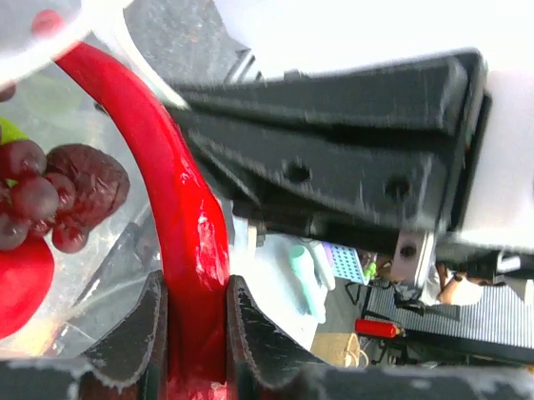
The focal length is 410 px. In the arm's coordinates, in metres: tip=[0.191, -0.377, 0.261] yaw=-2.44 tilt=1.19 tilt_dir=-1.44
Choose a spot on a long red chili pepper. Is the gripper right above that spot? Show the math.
Long red chili pepper: pixel (189, 222)
Going straight down, the gripper lands at: (41, 265)
Error right in the image ≈ -0.027 m (measured in the arm's xy plane; from this camera angle, the point appears right of the landing spot)
Error up in the image ≈ 0.019 m
Image right, in the arm's axes = (cos(yaw), sin(yaw)) = (cos(-2.44), sin(-2.44)) = (-0.764, -0.645)
Image up, in the arm's axes = (-sin(yaw), cos(yaw)) = (0.645, -0.764)
Move = error right · image right + error up · image up = -0.027 · (-0.764, -0.645) + 0.019 · (0.645, -0.764) = (0.033, 0.003) m
Target = tip + move = (0.191, -0.377) + (0.033, 0.003) = (0.224, -0.374) m
Distance to move = √(0.033² + 0.003²) = 0.033 m
Lined up (within 0.02 m)? 0.033 ≥ 0.02, so no
